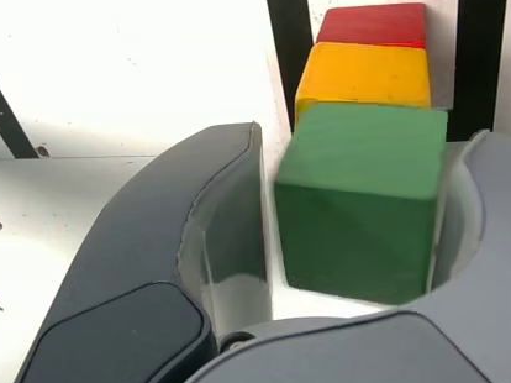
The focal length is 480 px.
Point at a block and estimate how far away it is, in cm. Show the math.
Position in the image: (359, 73)
Endpoints: (301, 81), (427, 69)
Size in the image = sqrt((427 - 301)**2 + (81 - 69)**2) = 127 px
Real size ~ 4.1 cm
Depth = focal length * real size / size in the image = 480 * 4.1 / 127 = 15.5 cm
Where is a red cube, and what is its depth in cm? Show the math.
Position in the image: (373, 24)
Endpoints: (321, 25), (423, 25)
Size in the image = 423 - 321 = 102 px
Real size ~ 3.9 cm
Depth = focal length * real size / size in the image = 480 * 3.9 / 102 = 18.4 cm
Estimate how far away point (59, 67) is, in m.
0.26
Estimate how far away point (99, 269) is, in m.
0.08
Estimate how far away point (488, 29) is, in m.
0.20
